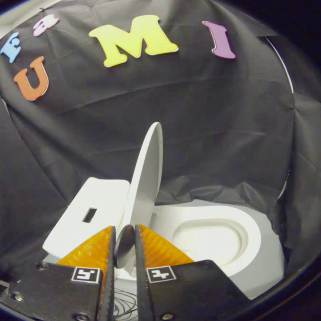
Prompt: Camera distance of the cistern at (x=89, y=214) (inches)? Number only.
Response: 15.3

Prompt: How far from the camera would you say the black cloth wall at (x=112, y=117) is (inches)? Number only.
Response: 34.1

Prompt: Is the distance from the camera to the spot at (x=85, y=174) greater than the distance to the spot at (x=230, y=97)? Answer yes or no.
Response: Yes.

